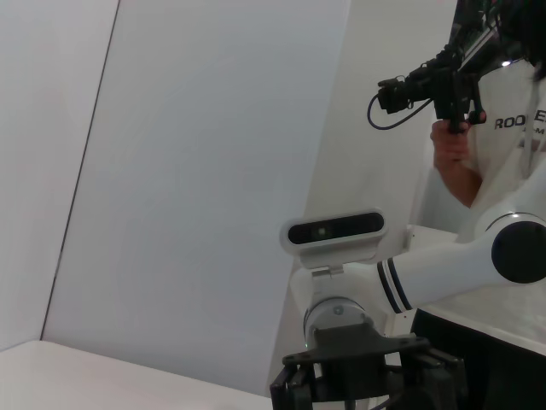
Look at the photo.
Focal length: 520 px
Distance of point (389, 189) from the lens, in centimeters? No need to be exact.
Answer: It's roughly 179 centimeters from the lens.
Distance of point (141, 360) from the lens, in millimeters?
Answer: The depth is 838 millimeters.
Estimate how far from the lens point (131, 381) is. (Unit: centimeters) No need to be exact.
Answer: It's 73 centimeters away.
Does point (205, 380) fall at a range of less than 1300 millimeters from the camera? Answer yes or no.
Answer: Yes
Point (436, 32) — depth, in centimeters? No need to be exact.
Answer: That's 191 centimeters.
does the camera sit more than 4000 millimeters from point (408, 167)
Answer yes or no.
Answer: No
